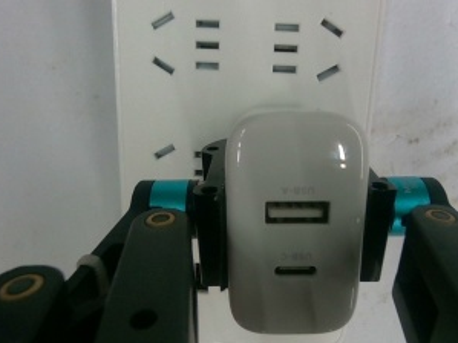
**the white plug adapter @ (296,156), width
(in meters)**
about 0.028 m

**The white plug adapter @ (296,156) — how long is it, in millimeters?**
about 49 mm

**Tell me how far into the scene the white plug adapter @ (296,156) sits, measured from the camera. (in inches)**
about 2.6 in

